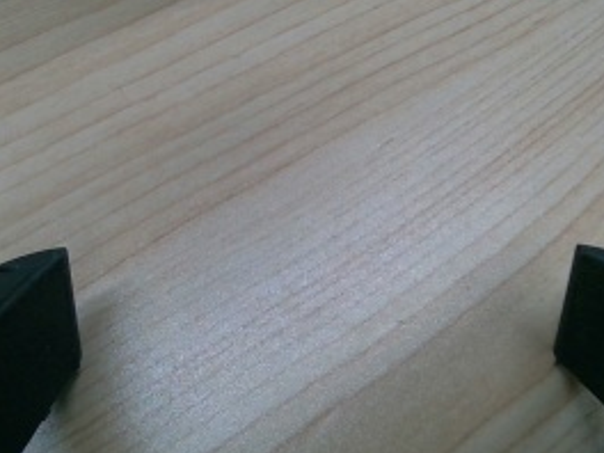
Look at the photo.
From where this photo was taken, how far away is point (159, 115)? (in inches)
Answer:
About 5.8 inches
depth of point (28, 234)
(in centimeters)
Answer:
About 12.7 centimeters
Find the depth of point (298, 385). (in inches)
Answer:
About 4.5 inches
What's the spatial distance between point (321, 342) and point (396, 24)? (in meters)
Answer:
About 0.110 meters
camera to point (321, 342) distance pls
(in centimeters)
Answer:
About 11.9 centimeters
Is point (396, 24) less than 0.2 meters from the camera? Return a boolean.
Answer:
True
